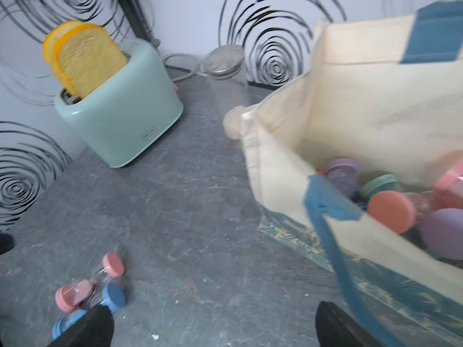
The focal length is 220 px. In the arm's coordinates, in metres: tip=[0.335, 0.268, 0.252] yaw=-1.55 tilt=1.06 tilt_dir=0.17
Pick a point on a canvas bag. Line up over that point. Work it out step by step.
Canvas bag: pixel (389, 111)
Spot straight below the gripper: (261, 333)
Error right in the picture ≈ 0.164 m
Error up in the picture ≈ 0.176 m
Picture right, in the arm's axes = (cos(yaw), sin(yaw)) = (cos(-1.55), sin(-1.55)) = (0.021, -1.000)
Picture up, in the arm's axes = (-sin(yaw), cos(yaw)) = (1.000, 0.021)
Move = error right · picture right + error up · picture up = 0.164 · (0.021, -1.000) + 0.176 · (1.000, 0.021) = (0.179, -0.160) m
New position = tip + move = (0.335, 0.268) + (0.179, -0.160) = (0.514, 0.108) m
Distance to move = √(0.179² + (-0.160)²) = 0.240 m
Lined up before the move (within 0.02 m)? 0.240 ≥ 0.02, so no
